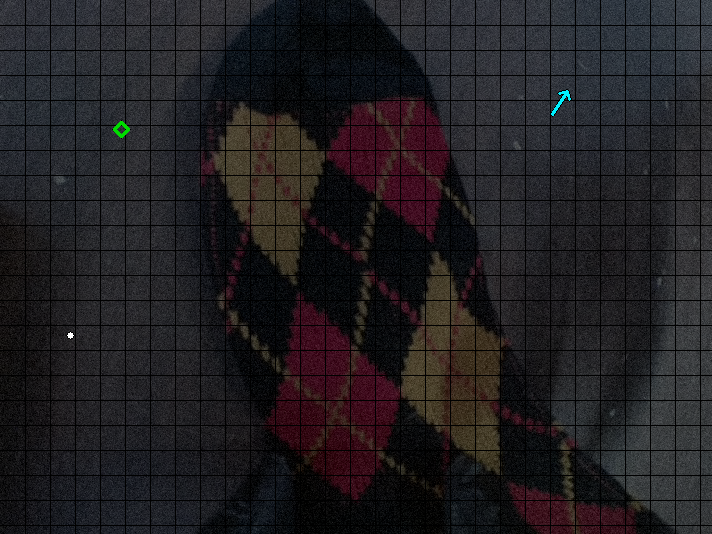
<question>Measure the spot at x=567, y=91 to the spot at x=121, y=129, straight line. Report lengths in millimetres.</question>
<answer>164</answer>
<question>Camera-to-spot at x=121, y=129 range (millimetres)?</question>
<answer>92</answer>
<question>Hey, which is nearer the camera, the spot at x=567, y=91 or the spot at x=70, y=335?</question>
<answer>spot at x=70, y=335</answer>
